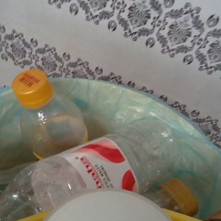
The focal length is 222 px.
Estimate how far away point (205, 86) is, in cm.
33.3
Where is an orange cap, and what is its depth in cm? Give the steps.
Location: (32, 88)
Opposite edges: (23, 72), (42, 106)
Size in the image = sqrt((42 - 23)**2 + (106 - 72)**2) = 39 px
Actual size ~ 3.2 cm
Depth = focal length * actual size / size in the image = 222 * 3.2 / 39 = 18.2 cm
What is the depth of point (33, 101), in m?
0.179
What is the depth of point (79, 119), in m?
0.222
